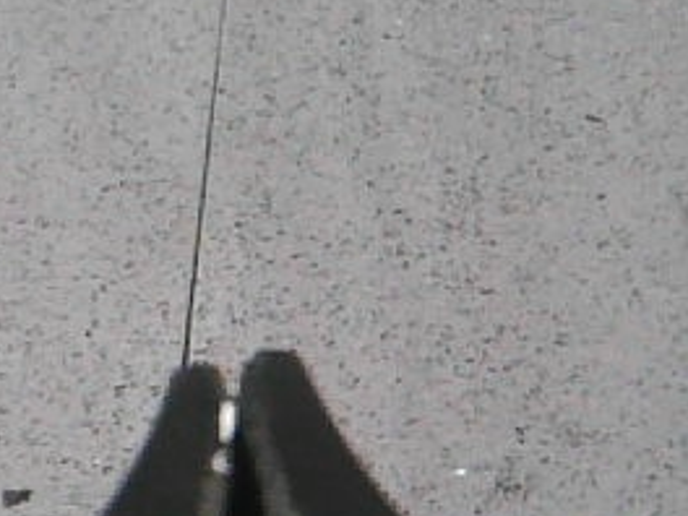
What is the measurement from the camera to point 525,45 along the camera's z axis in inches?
17.18

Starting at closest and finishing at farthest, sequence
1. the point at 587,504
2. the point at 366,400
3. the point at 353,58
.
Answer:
the point at 587,504 → the point at 366,400 → the point at 353,58

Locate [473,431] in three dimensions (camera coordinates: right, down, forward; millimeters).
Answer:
(32, 43, 339)

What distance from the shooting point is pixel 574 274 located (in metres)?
0.371

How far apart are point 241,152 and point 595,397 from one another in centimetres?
13.7

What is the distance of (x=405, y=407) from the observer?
34.5 cm

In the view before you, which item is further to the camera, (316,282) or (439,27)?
(439,27)

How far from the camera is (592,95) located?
16.45 inches

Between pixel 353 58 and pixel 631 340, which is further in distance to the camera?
pixel 353 58

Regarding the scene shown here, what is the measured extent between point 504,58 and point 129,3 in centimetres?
14.1

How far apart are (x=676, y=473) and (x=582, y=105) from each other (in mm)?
131

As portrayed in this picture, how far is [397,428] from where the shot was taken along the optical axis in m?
0.341

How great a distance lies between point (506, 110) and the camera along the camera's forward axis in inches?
16.38

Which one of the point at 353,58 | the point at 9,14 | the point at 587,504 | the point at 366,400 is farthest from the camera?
the point at 9,14

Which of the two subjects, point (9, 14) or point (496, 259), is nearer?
point (496, 259)

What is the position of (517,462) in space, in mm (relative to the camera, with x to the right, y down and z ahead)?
(42, 50, 333)

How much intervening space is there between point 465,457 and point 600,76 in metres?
0.149

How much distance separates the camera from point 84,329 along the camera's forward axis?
0.368 meters

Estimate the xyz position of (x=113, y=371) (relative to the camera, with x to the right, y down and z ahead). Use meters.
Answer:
(-0.064, 0.031, 0.358)

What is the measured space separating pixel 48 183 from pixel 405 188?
0.376ft

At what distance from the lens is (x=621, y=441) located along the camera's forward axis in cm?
33.5

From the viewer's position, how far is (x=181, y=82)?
0.436 m

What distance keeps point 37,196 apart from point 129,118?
43mm
